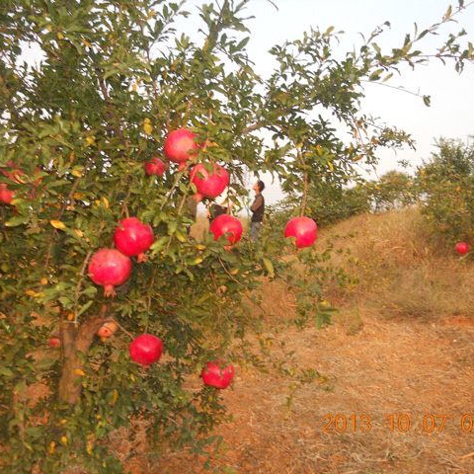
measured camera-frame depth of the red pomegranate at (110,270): 127 cm
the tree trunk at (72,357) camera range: 158 cm
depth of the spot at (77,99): 144 cm
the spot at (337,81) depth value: 147 cm
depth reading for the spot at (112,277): 128 cm
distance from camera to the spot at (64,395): 156 cm
